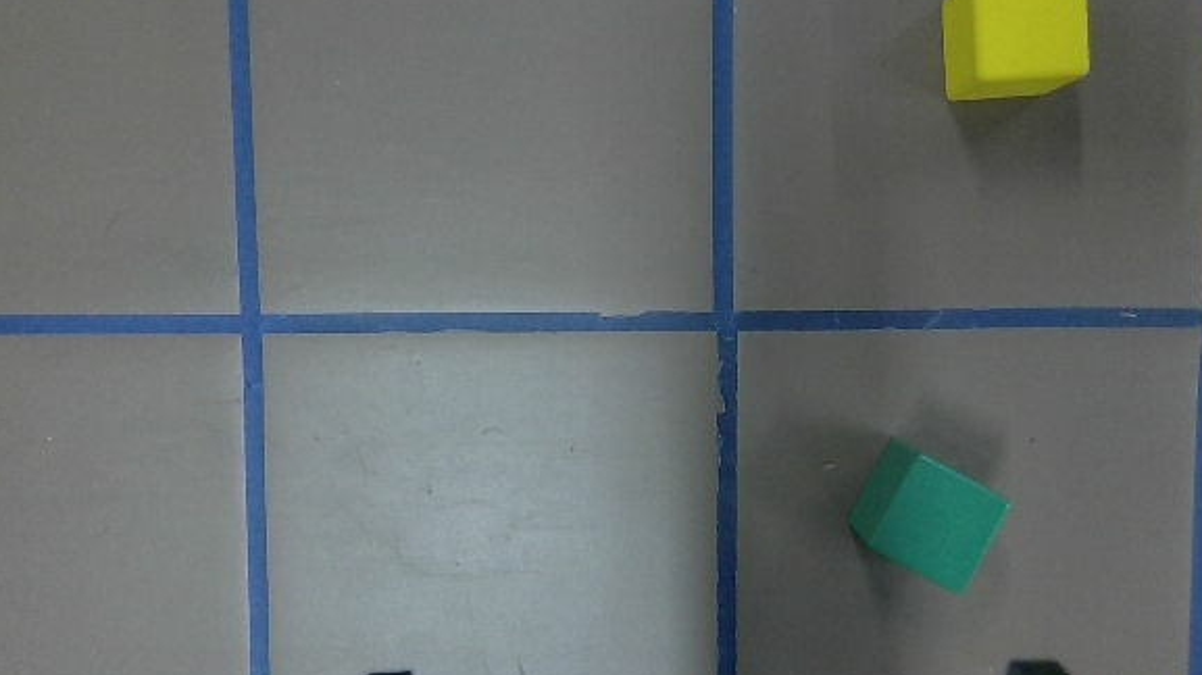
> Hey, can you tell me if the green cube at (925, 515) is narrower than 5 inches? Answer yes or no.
Yes
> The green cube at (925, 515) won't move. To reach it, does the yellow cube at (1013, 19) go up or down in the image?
Down
